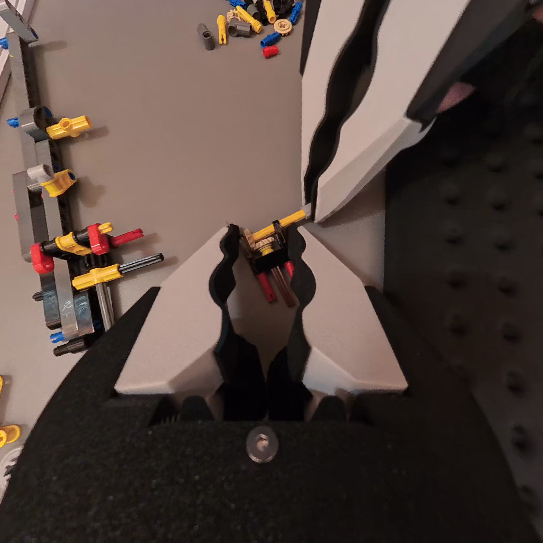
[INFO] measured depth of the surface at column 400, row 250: 0.138 m
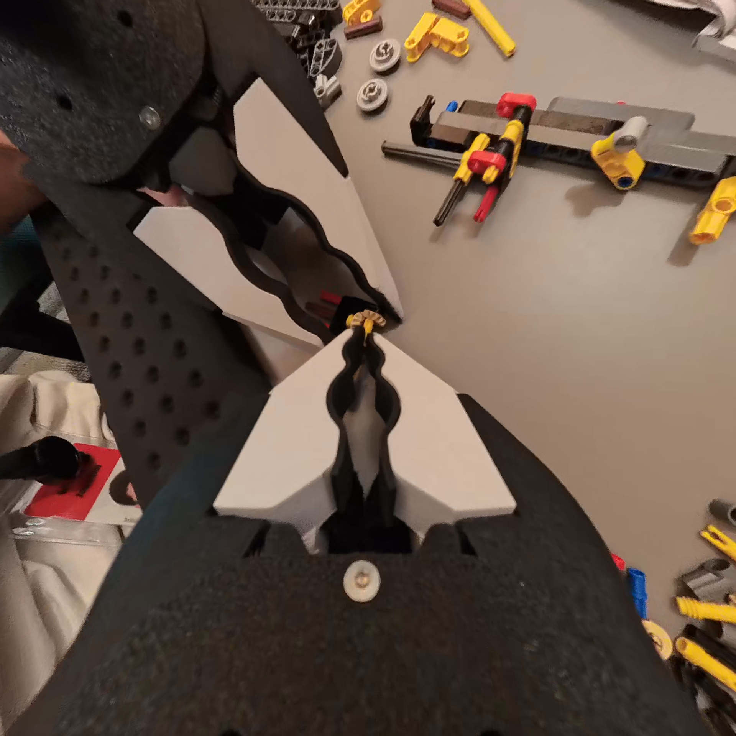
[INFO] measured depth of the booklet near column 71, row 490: 0.208 m
